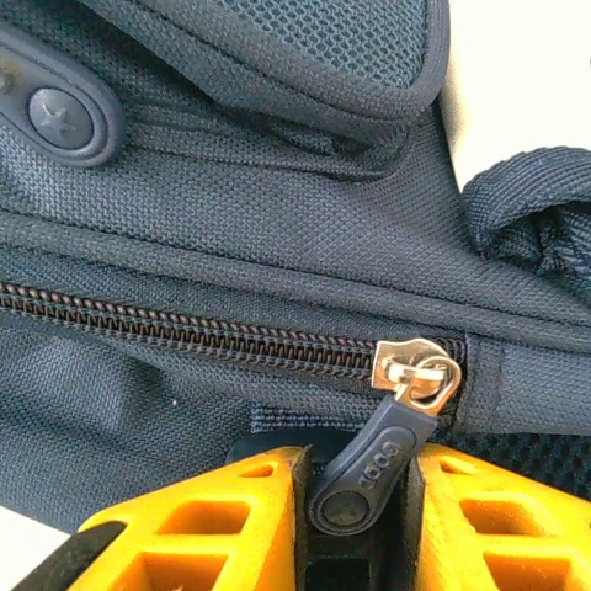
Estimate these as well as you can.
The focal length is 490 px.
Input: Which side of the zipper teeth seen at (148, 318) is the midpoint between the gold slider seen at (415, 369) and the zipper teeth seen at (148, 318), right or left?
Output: Right.
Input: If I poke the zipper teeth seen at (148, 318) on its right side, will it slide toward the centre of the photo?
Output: No.
